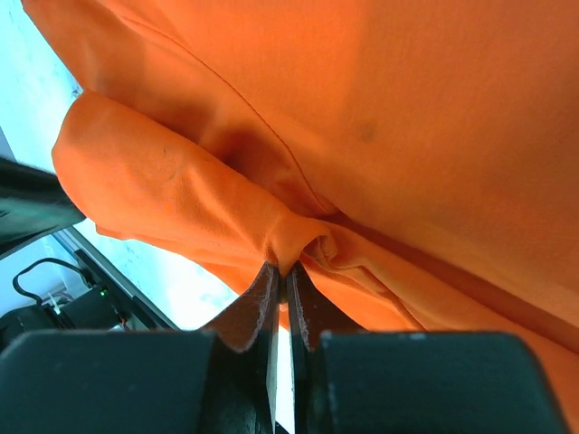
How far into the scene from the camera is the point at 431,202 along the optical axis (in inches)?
4.64

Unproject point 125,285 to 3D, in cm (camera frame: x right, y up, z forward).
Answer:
(-21.2, -8.8, 45.8)

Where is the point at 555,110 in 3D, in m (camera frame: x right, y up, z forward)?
(0.068, 0.027, 0.089)

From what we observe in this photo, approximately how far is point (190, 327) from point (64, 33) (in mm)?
280

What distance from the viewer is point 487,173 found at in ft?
0.342

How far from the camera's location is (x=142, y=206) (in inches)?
6.43

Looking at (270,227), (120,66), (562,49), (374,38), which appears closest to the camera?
(562,49)

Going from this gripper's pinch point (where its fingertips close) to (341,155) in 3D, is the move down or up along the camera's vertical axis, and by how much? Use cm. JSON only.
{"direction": "up", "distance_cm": 4.4}

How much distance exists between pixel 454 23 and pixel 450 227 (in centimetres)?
6.1

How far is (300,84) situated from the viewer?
0.429 feet

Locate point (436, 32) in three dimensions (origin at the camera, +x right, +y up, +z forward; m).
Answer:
(0.042, 0.052, 0.098)

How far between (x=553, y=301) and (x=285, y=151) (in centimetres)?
10.6

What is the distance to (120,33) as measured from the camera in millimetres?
184

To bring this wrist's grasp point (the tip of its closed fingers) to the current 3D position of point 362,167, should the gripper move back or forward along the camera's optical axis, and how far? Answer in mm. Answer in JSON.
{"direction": "back", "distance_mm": 20}

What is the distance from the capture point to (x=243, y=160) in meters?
0.168

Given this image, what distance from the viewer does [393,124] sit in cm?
11.6

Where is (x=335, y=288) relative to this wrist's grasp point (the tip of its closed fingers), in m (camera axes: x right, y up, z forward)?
(0.024, -0.012, 0.015)

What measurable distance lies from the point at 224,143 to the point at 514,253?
12.6 centimetres

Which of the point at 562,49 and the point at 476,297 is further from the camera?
the point at 476,297

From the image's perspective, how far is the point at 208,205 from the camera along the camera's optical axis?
0.150m

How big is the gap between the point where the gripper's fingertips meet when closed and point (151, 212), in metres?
0.066

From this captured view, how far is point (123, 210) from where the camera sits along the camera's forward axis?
17.0 cm

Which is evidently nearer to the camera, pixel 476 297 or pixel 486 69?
pixel 486 69

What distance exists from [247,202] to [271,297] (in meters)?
0.048

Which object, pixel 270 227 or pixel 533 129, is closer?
pixel 533 129

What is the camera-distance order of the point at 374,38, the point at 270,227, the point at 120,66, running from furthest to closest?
the point at 120,66 > the point at 270,227 > the point at 374,38

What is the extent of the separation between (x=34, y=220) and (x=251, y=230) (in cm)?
14.3
